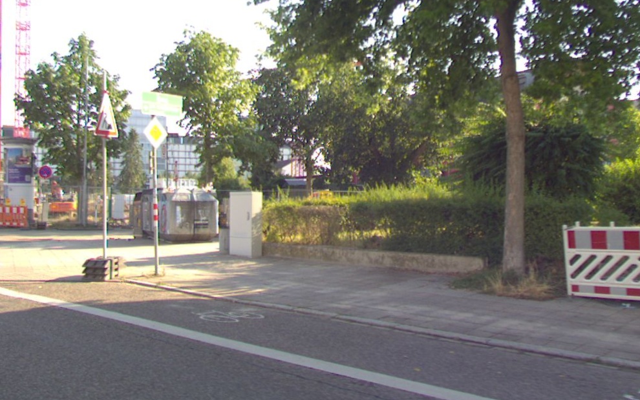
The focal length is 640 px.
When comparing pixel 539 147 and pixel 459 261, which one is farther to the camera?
pixel 539 147

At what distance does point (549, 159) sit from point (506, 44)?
18.6ft

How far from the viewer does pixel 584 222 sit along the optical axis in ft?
33.7

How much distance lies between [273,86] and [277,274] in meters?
26.4

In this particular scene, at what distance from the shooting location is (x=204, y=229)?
1916cm

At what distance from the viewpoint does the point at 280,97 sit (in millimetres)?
37188

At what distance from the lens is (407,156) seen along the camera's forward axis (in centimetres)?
2789

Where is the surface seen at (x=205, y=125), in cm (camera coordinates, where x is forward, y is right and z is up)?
(2449, -434, 275)

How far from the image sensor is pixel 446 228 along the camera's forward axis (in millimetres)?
11783

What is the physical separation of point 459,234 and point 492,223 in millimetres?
605

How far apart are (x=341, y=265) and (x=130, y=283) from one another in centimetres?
424

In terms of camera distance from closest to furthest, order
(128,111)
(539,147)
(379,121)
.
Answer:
(539,147) → (379,121) → (128,111)

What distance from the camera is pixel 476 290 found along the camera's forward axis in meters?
9.75

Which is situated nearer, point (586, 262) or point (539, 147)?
point (586, 262)

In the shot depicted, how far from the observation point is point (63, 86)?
31.0 metres

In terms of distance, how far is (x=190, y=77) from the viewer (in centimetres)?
2378

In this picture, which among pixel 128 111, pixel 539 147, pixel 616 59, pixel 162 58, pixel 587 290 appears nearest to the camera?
pixel 587 290

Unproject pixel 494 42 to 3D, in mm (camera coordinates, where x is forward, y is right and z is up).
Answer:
(10636, 2890, 2544)

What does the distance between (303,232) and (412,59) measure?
4.32 metres

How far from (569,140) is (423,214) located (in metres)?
4.49

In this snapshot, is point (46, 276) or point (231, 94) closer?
point (46, 276)

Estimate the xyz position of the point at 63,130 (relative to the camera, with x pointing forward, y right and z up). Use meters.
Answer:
(31.11, -12.37, 3.27)

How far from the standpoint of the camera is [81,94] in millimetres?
33116
